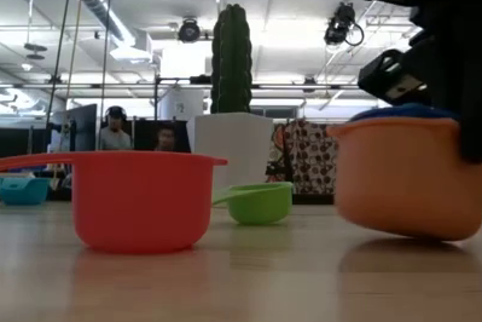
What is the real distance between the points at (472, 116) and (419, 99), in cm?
12.4
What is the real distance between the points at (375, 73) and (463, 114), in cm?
8.7
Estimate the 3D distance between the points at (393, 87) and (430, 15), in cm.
6.8
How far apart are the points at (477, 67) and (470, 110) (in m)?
0.023
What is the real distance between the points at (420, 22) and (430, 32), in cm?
1.3
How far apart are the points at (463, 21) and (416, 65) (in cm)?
4.0
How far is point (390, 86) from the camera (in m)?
0.302
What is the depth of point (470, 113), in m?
0.194
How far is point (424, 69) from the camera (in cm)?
23.2
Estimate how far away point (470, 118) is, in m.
0.193
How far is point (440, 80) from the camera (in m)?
0.222
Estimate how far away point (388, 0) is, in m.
0.242
